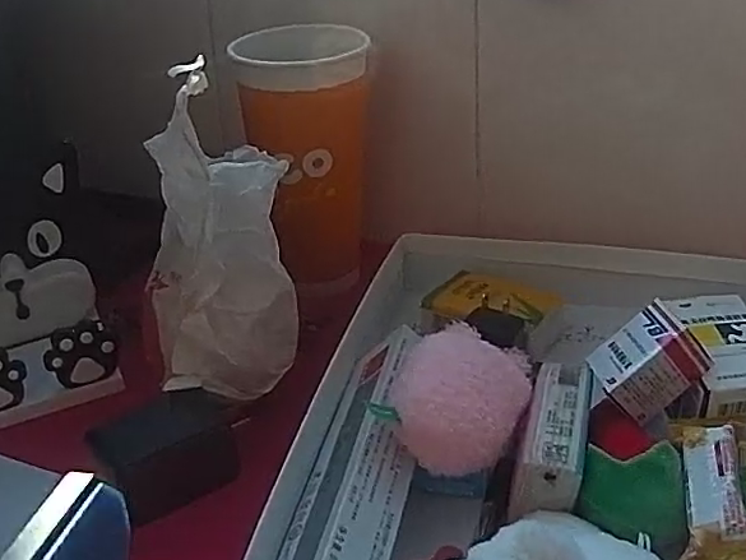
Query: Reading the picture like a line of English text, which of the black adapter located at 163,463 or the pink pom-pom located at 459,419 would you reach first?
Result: the black adapter
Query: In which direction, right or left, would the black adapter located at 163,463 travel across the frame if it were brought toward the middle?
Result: right
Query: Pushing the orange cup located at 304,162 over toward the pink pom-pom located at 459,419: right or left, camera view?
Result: right
